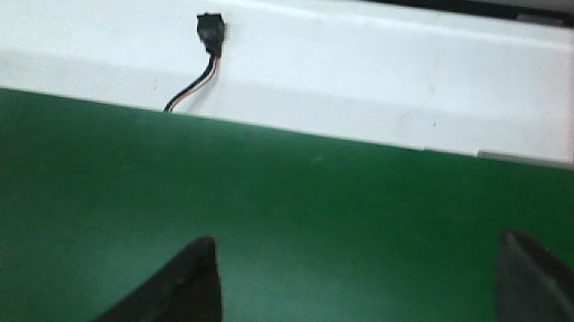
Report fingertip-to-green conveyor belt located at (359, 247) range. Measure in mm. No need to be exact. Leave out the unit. 198
